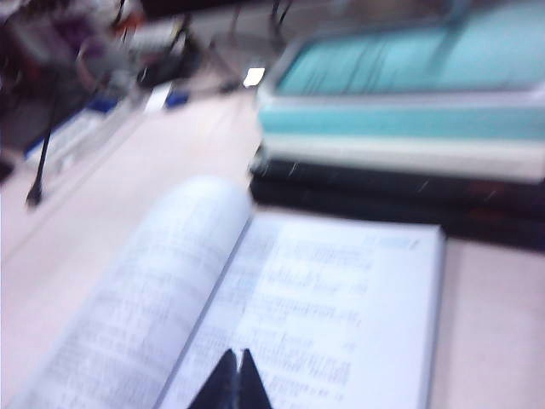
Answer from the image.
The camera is 295 mm above the table.
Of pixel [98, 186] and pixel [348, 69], pixel [98, 186] is lower.
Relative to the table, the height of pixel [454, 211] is 26 mm.
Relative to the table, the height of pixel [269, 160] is 47 mm.
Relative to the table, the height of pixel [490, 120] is 88 mm.
